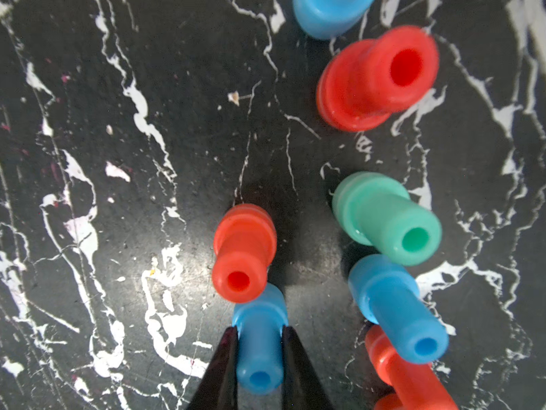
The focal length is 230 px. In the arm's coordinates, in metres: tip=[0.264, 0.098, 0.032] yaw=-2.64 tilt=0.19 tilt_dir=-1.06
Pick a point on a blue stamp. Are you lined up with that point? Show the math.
Blue stamp: at (259, 358)
Where the gripper would land: (263, 338)
Error right in the image ~ -0.002 m
Error up in the image ~ 0.003 m
Image right, in the arm's axes = (cos(yaw), sin(yaw)) = (cos(-2.64), sin(-2.64)) = (-0.877, -0.481)
Image up, in the arm's axes = (-sin(yaw), cos(yaw)) = (0.481, -0.877)
Move = error right * image right + error up * image up = -0.002 * (-0.877, -0.481) + 0.003 * (0.481, -0.877) = (0.003, -0.002) m
New position = tip + move = (0.264, 0.098) + (0.003, -0.002) = (0.267, 0.096) m
Distance to move = sqrt(0.003**2 + (-0.002)**2) = 0.004 m
Lined up (within 0.02 m)? 0.004 < 0.02, so yes
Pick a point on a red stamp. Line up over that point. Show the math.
Red stamp: at (243, 252)
Where the gripper would land: (263, 338)
Error right in the image ~ -0.007 m
Error up in the image ~ 0.043 m
Image right, in the arm's axes = (cos(yaw), sin(yaw)) = (cos(-2.64), sin(-2.64)) = (-0.877, -0.481)
Image up, in the arm's axes = (-sin(yaw), cos(yaw)) = (0.481, -0.877)
Move = error right * image right + error up * image up = -0.007 * (-0.877, -0.481) + 0.043 * (0.481, -0.877) = (0.027, -0.034) m
New position = tip + move = (0.264, 0.098) + (0.027, -0.034) = (0.291, 0.064) m
Distance to move = sqrt(0.027**2 + (-0.034)**2) = 0.043 m
Already lined up (within 0.02 m)? 0.043 >= 0.02, so no
